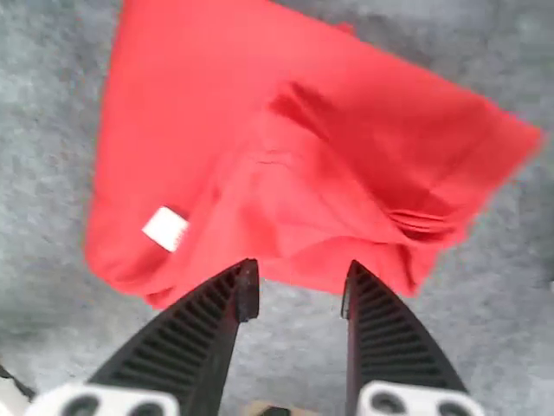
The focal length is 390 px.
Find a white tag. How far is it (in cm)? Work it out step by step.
Pixel: (166, 227)
Edges: (152, 218), (180, 238)
Size in the image = √((180 - 152)² + (238 - 218)²) = 34 px
Real size ≈ 1.5 cm
Depth = focal length · real size / size in the image = 390 · 1.5 / 34 = 17.2 cm
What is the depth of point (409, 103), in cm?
17.5
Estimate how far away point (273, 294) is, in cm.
22.6
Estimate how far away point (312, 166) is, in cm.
18.2
